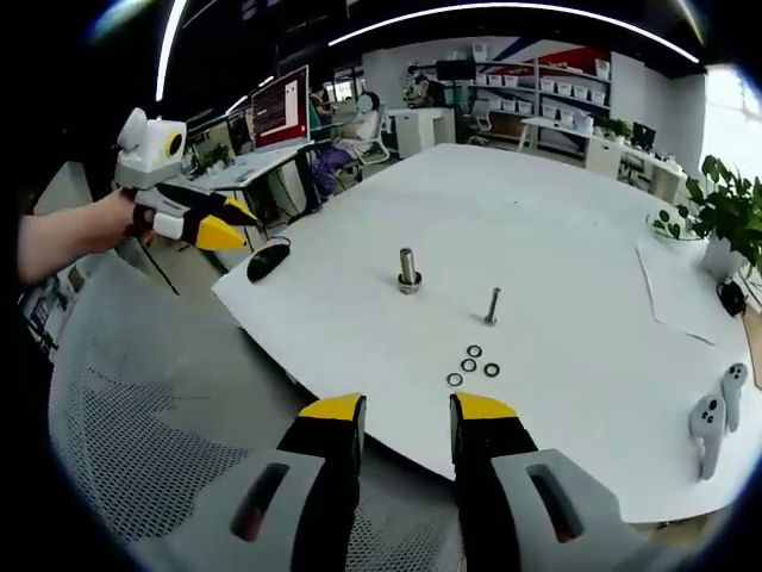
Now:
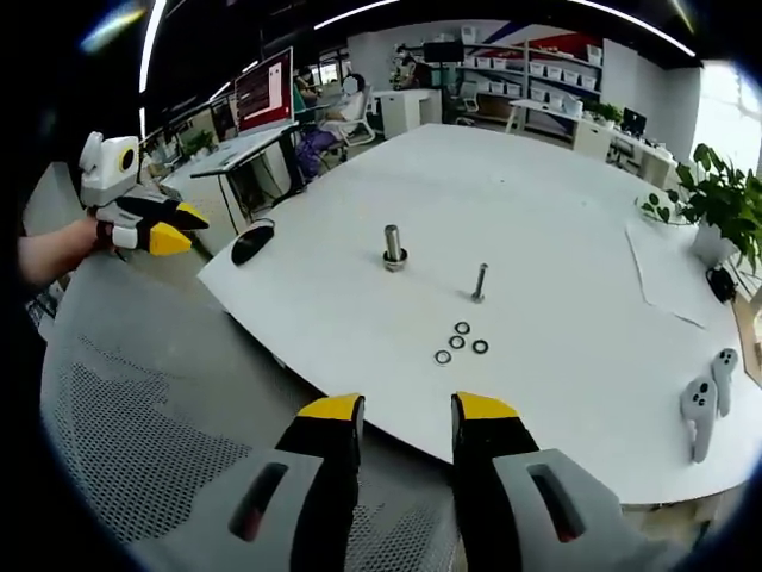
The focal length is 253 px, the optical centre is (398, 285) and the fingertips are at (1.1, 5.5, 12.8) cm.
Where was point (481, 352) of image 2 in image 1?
[492, 375]
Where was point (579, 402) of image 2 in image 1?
[587, 421]
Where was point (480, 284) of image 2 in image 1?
[493, 307]
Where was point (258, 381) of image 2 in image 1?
[270, 398]
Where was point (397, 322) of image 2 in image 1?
[409, 344]
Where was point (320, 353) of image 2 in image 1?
[333, 372]
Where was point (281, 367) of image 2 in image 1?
[293, 384]
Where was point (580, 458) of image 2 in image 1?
[581, 461]
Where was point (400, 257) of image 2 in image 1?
[415, 281]
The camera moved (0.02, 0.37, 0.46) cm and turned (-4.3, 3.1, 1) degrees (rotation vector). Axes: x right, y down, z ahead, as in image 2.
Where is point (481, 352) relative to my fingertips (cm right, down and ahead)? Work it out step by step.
Match in image 1: (492, 375)
Lens distortion: small
Corrected for the turn = (492, 375) rotated by (4.3, -3.1, -1) degrees = (476, 351)
Parallax in x = 476 - 481 = -5 px, too small to triangulate
Depth by eye ≈ 26.8 cm
Right of the camera ≈ 9.4 cm
Down from the camera ≈ 7.6 cm
Offset = (right, down, depth) - fingertips = (9.4, 7.6, 26.8) - (1.1, 5.5, 12.8) = (8.3, 2.1, 14.0) cm
Between the fingers? no
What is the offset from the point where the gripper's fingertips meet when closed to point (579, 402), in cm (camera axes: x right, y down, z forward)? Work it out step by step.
Match in image 1: (587, 421)
Lens distortion: too large to triangulate
Depth by eye ≈ 20.5 cm
Right of the camera ≈ 20.1 cm
Down from the camera ≈ 13.1 cm
Offset = (right, down, depth) - fingertips = (20.1, 13.1, 20.5) - (1.1, 5.5, 12.8) = (19.0, 7.6, 7.7) cm
Between the fingers? no
